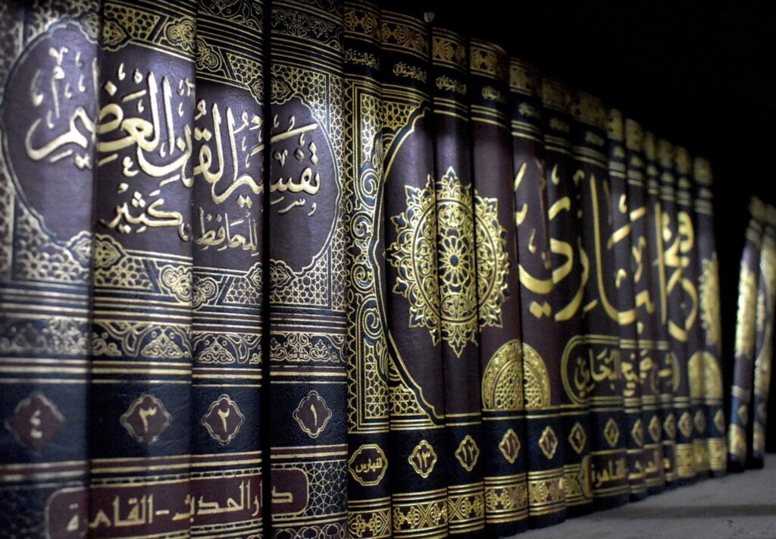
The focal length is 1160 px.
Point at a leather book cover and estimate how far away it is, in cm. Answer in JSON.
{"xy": [536, 302], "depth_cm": 61.3}
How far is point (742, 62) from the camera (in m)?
0.688
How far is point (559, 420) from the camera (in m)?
0.614
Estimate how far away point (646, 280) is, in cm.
72.4
